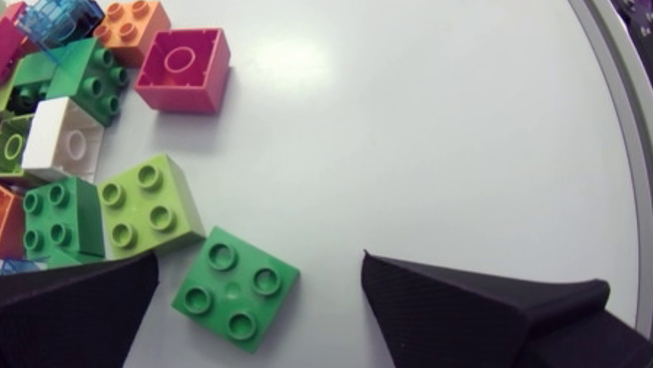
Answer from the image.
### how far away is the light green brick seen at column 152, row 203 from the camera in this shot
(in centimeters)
10 cm

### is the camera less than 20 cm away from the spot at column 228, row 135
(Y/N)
Y

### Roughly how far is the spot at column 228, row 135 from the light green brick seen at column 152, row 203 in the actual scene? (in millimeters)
44 mm

